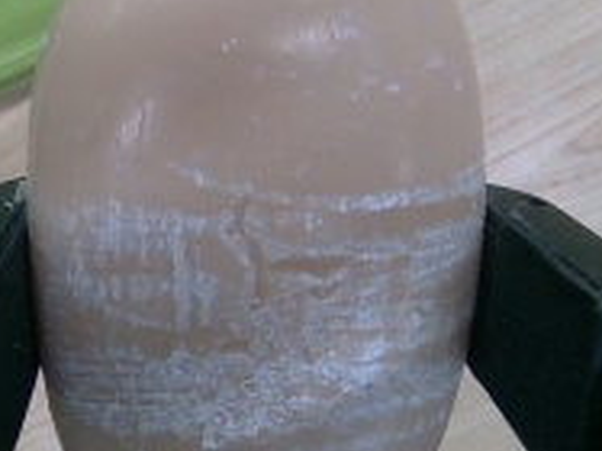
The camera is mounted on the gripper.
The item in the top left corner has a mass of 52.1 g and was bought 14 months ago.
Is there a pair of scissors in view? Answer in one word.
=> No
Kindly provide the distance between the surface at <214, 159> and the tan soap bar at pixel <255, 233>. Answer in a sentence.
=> Measured in 3D, the distance from the surface at <214, 159> to the tan soap bar at pixel <255, 233> is 0.8 centimeters.
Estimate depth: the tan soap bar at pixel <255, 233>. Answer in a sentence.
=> Measured from the camera, the tan soap bar at pixel <255, 233> is 6.7 centimeters away.
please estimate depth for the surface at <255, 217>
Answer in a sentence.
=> The surface at <255, 217> has a depth from the camera of 6.6 centimeters.
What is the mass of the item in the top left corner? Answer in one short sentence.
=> Its mass is 52.1 g.
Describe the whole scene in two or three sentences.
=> A smooth, tan, rounded object that looks like a bar of soap, with whitish scuffs and cracks, is between two dark gripper jaws. Below it is a pale surface with a wood-grain look. Part of a bright green item shows in the top left corner.
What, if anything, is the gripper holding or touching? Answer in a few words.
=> A tan, rounded, soap-like bar
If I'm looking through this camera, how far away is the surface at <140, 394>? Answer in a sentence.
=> Seen from the camera, the surface at <140, 394> lies at a depth of 7.3 centimeters.
